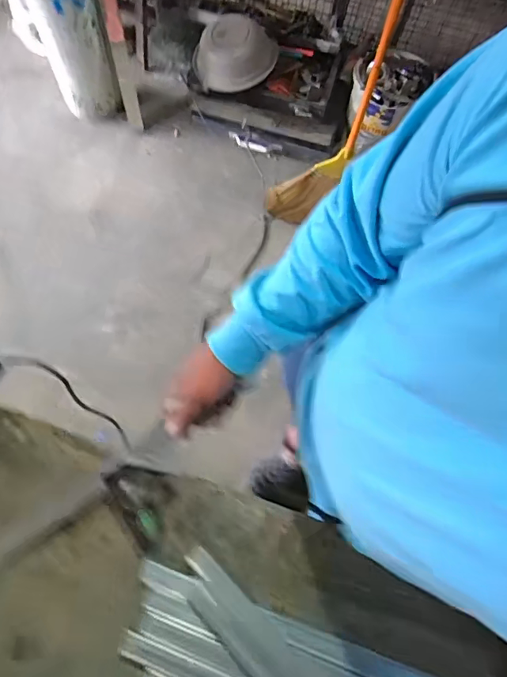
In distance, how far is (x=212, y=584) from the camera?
0.553 metres

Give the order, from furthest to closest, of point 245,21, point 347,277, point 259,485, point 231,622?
point 245,21 > point 259,485 > point 231,622 > point 347,277

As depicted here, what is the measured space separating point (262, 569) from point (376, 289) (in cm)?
33.9

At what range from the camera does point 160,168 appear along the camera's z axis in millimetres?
1539

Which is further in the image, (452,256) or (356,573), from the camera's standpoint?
(356,573)

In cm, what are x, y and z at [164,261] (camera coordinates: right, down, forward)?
(-28.0, -26.1, 144.6)

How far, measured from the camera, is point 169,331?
1388 millimetres

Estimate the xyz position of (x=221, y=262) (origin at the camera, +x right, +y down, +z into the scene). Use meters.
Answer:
(-0.101, -0.265, 1.485)

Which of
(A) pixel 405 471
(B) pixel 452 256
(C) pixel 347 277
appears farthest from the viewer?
(C) pixel 347 277

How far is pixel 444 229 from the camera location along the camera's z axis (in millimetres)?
273

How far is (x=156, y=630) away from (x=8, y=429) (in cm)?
27.6

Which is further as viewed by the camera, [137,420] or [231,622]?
[137,420]

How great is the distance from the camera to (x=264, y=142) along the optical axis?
1.539 m

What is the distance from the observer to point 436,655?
56.8 cm

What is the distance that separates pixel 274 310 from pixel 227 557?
28.7cm

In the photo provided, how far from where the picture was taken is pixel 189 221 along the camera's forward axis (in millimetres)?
1496

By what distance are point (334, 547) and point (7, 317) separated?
4.207ft

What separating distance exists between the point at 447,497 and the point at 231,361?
26.1 cm

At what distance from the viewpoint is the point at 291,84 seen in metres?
1.514

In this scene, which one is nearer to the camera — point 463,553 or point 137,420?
point 463,553

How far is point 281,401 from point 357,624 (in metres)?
0.738

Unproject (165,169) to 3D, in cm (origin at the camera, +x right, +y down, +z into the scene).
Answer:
(-30.4, -60.1, 153.4)

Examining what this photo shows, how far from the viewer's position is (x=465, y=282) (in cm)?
25.4
